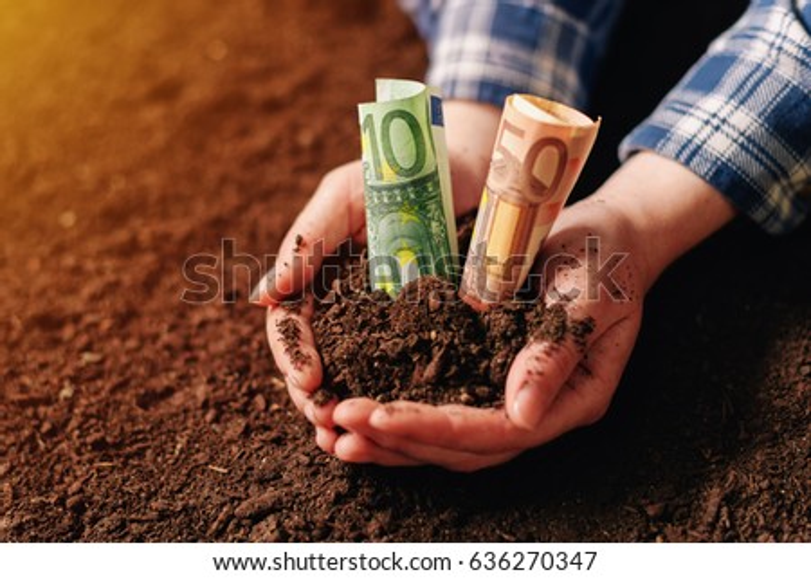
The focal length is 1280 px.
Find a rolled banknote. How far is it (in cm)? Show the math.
Position in the image: (406, 186)
Opposite edges: (399, 80), (413, 278)
Size in the image = √((413 - 399)² + (278 - 80)²) = 198 px
Actual size ≈ 6.1 cm
Depth = focal length · actual size / size in the image = 1280 · 6.1 / 198 = 39.4 cm
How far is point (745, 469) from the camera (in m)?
0.388
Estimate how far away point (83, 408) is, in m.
0.432
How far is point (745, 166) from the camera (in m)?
0.420
